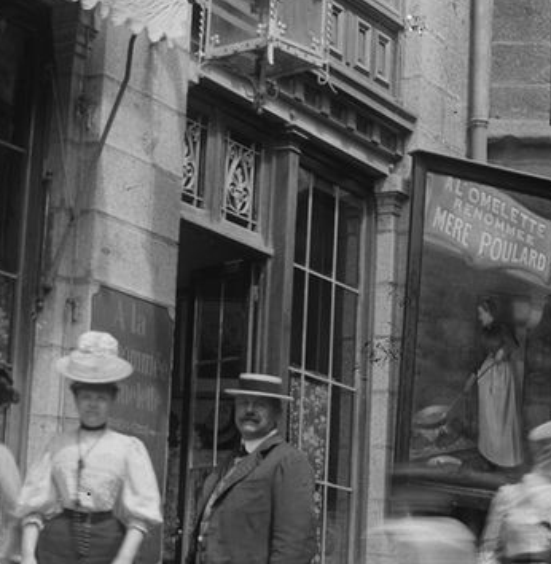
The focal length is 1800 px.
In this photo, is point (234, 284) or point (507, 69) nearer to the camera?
point (234, 284)

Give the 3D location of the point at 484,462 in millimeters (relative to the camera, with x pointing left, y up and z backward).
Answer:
(-1548, -1337, -13397)

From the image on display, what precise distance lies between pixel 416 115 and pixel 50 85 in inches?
174

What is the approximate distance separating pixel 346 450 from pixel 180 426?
1.50 meters

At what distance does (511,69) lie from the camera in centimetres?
1528

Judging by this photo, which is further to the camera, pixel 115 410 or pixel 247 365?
pixel 247 365

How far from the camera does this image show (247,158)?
12.5 meters

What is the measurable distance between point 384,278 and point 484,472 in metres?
1.65

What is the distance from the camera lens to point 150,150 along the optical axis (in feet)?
35.3

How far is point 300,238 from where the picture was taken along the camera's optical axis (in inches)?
510

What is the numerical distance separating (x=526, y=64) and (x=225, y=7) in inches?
164

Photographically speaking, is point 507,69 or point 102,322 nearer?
point 102,322

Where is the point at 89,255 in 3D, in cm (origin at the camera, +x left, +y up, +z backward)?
(105, 15, -1018)

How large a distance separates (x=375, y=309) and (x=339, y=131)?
1404mm

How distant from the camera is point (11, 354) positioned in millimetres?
10105

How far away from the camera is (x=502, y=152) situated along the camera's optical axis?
1505cm

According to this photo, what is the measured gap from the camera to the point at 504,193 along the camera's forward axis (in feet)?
45.1

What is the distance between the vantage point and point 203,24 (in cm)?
1172

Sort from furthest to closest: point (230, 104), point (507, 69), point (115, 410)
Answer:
point (507, 69)
point (230, 104)
point (115, 410)

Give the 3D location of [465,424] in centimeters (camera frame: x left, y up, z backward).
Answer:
(-141, -105, -1338)

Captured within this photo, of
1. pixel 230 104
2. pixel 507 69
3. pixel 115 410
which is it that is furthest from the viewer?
pixel 507 69

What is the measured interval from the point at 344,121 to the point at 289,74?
1758 millimetres

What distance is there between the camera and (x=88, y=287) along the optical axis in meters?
10.1
